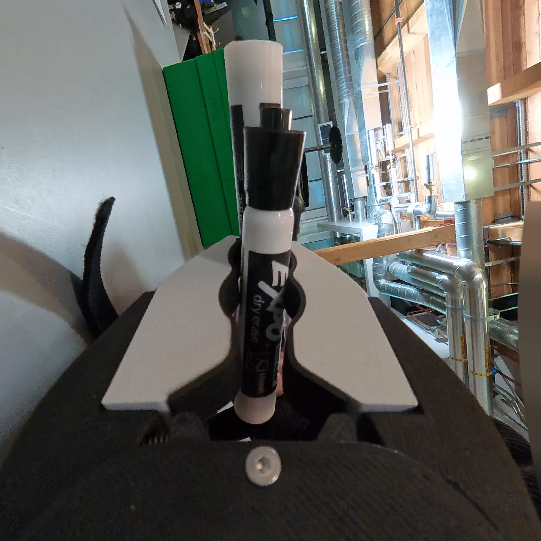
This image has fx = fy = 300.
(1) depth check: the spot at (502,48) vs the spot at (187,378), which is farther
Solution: The farther one is the spot at (502,48).
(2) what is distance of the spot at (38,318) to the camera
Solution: It's 107 mm away.
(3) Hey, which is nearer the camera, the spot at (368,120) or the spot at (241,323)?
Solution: The spot at (241,323), it seems.
